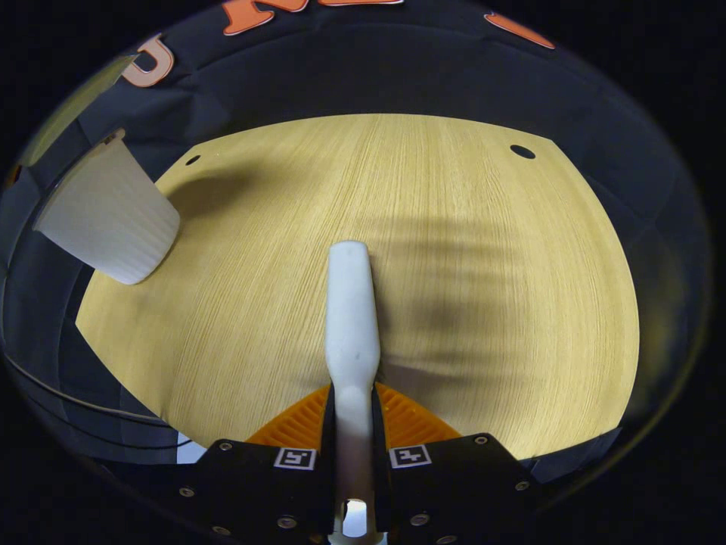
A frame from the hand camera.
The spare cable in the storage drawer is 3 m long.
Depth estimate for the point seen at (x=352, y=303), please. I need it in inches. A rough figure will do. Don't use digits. six inches
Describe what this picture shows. A gripper with orange fingers holds a pale handle-like object over a light wood-grain tabletop, with a white tapered container at the left and dark fabric with letters behind.
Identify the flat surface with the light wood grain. It is a tabletop.
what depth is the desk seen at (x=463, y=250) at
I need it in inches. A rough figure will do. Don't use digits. eight inches
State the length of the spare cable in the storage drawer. 3 m
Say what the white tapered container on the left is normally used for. Holding things, such as trash
